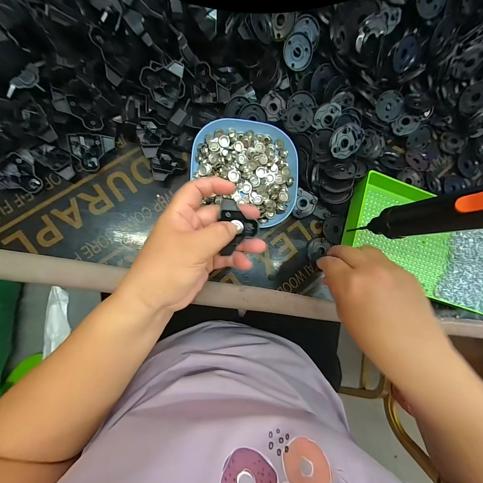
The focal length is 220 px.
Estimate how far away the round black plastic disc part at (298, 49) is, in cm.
31.2
